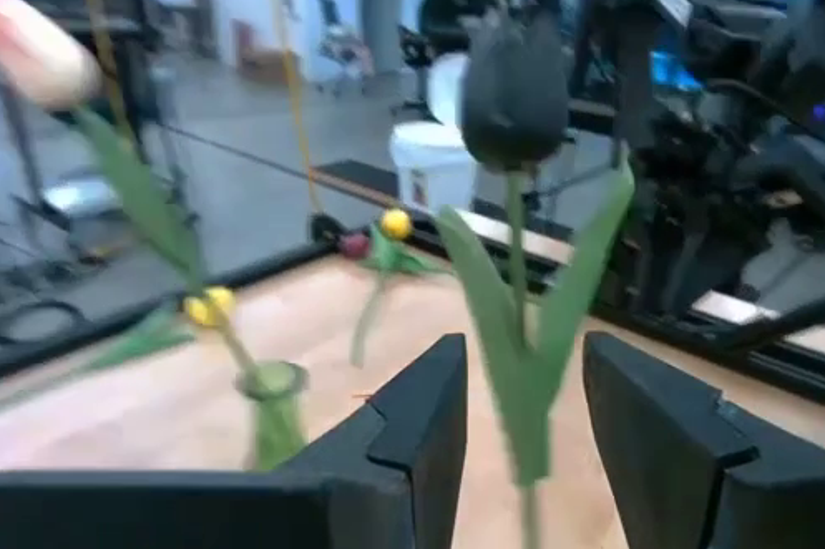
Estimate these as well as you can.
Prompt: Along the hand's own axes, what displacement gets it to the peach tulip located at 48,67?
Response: Left: 188 mm, up: 59 mm, forward: 141 mm

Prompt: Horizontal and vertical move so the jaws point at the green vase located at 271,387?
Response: Left: 127 mm, down: 114 mm

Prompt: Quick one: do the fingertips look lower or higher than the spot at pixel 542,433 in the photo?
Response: Higher

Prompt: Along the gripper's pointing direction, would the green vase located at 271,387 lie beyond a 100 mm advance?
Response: Yes

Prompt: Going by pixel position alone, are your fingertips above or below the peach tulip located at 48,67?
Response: Below

